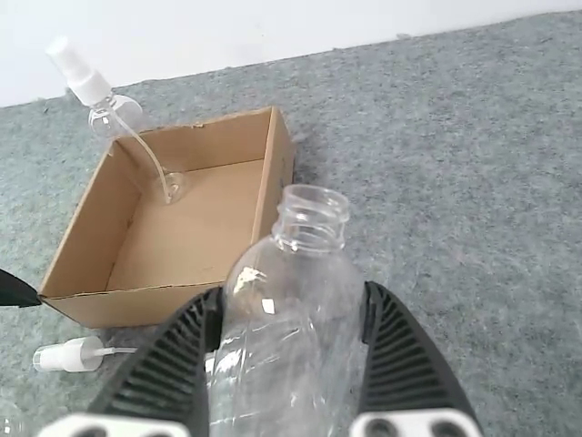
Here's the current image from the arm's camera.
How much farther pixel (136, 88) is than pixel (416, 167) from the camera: 20.8 centimeters.
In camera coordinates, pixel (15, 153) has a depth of 49.1 centimeters.
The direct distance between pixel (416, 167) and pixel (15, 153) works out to 45.8 centimeters.
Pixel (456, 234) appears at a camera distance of 27.1 centimeters.
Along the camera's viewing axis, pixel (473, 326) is 23.4 centimeters out.
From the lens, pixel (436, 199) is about 29.1 centimeters away.
